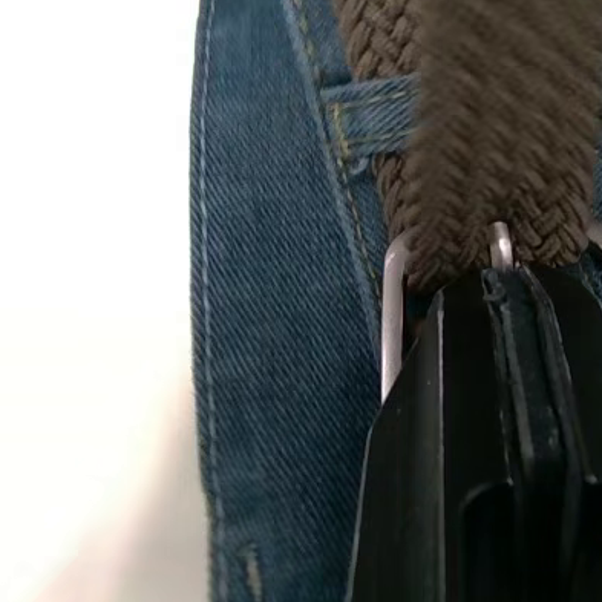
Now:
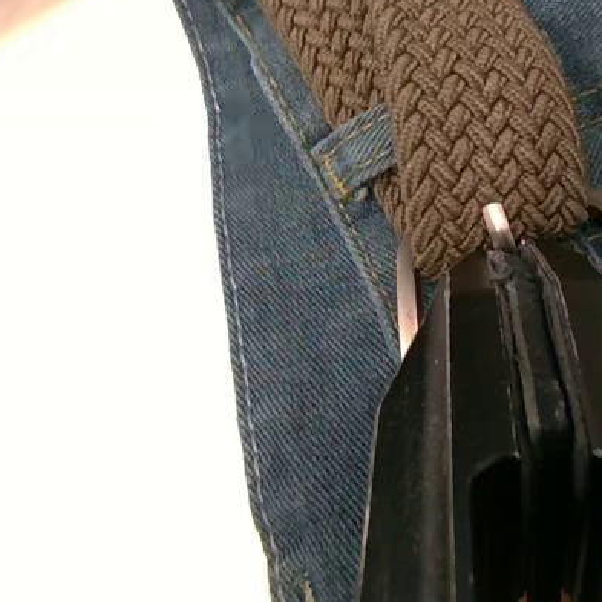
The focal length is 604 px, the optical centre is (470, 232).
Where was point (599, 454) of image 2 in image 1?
on the gripper
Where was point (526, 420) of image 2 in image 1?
on the gripper
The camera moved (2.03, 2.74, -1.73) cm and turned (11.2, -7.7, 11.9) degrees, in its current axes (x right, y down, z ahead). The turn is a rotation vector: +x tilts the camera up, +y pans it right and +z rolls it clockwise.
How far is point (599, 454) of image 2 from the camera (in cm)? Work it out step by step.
Match in image 1: it moves with the camera, so can't triangulate
Estimated depth: about 5.4 cm
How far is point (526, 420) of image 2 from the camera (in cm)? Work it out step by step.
Match in image 1: it moves with the camera, so can't triangulate
Estimated depth: about 5.9 cm
